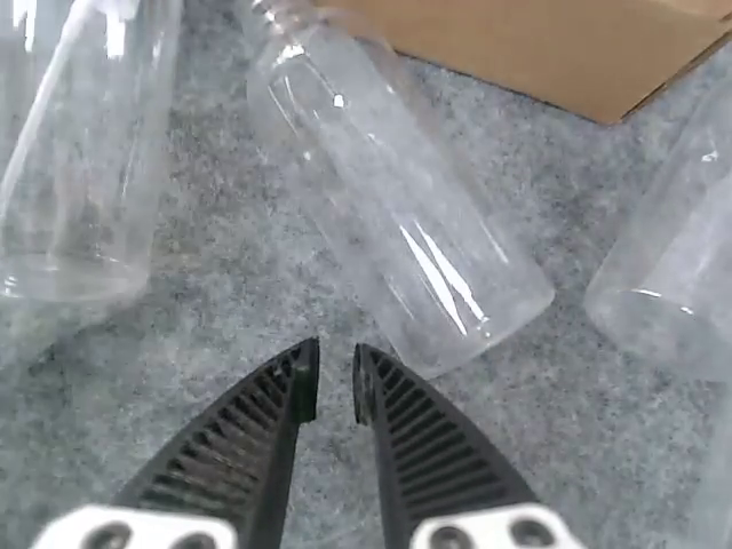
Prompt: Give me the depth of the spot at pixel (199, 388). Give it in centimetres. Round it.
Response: about 14 centimetres

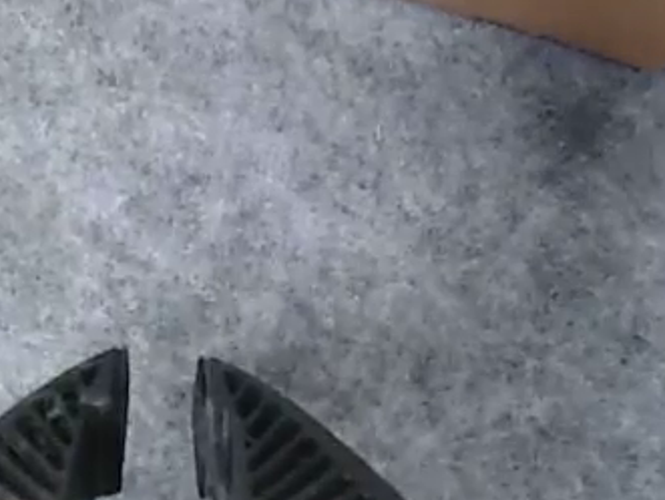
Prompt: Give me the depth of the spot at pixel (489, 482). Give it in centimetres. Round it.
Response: about 16 centimetres

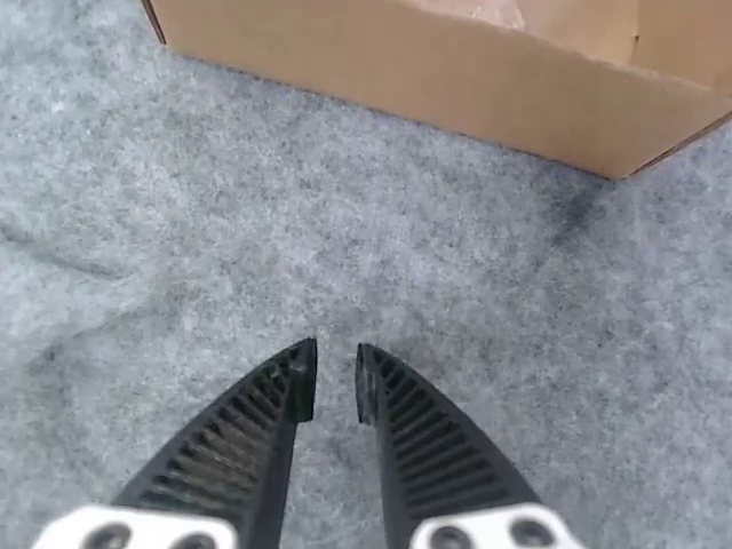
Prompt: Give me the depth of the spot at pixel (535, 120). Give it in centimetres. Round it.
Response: about 14 centimetres

